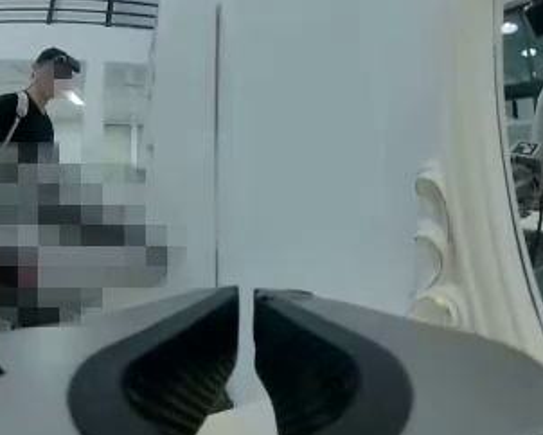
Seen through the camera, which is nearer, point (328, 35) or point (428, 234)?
point (428, 234)

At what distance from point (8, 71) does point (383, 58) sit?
420.7cm

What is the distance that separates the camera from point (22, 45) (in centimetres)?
190.9

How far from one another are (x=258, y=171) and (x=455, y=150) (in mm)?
534

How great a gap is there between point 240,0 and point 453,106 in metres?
0.832

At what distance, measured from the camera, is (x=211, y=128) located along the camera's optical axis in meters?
0.996

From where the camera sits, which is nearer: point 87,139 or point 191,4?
point 191,4

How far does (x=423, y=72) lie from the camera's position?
0.278 metres

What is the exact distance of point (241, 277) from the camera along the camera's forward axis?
87.9 centimetres

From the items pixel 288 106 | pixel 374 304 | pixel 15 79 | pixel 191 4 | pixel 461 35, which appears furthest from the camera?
pixel 15 79

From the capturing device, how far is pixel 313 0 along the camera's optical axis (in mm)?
417

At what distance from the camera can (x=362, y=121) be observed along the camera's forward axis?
0.381 m

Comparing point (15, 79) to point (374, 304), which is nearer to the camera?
point (374, 304)

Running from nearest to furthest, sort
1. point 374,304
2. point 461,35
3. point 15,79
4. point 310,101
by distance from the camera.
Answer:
point 461,35 < point 374,304 < point 310,101 < point 15,79

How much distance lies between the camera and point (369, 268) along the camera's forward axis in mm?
410

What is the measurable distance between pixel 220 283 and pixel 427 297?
0.912 m

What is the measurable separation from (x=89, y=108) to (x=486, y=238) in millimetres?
3373

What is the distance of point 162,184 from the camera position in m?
0.960

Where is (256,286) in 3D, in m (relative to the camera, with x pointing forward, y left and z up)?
(0.788, 0.042, -0.199)

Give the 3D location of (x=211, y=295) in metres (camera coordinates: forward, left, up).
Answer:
(0.108, 0.023, -0.032)

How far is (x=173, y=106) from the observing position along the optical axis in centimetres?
91.1

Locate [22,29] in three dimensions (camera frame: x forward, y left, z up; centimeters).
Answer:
(185.3, 287.1, 200.5)

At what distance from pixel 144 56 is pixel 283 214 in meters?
3.072
